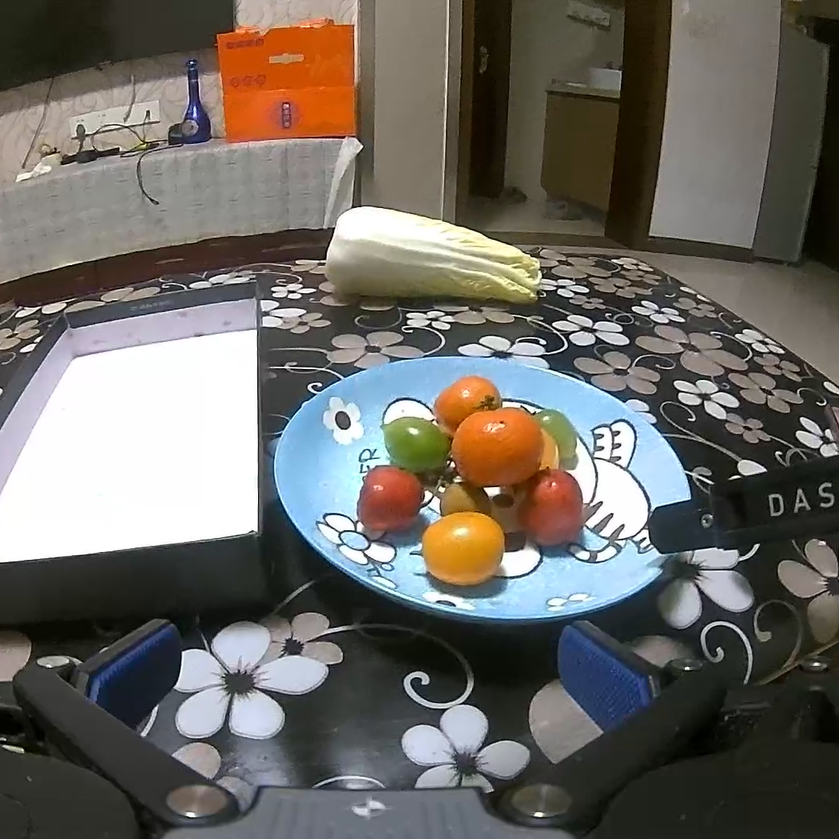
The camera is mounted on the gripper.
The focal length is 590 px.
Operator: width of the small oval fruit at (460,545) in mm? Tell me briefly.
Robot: Roughly 35 mm.
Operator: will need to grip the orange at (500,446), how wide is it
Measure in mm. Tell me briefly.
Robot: About 43 mm across.
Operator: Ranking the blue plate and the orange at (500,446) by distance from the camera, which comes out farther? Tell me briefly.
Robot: Looks like the blue plate.
